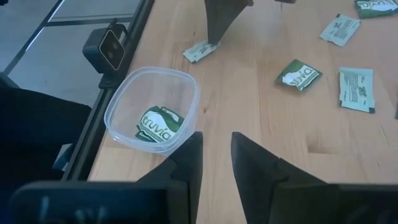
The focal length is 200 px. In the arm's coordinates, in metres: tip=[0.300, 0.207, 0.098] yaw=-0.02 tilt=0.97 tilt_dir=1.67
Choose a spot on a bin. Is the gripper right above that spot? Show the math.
Bin: at (152, 108)
Where the gripper would land: (227, 191)
Offset right in the picture ~ -0.080 m
Offset up in the picture ~ 0.093 m
Picture right, in the arm's axes = (cos(yaw), sin(yaw)) = (cos(-0.02), sin(-0.02)) = (1.000, -0.020)
Picture up, in the arm's axes = (-sin(yaw), cos(yaw)) = (0.020, 1.000)
Move = offset right * picture right + offset up * picture up = -0.080 * (1.000, -0.020) + 0.093 * (0.020, 1.000) = (-0.078, 0.095) m
Target = tip + move = (0.300, 0.207) + (-0.078, 0.095) = (0.222, 0.302) m
Length of the move = sqrt((-0.078)**2 + 0.095**2) = 0.123 m
Lined up (within 0.02 m)? 0.123 >= 0.02, so no
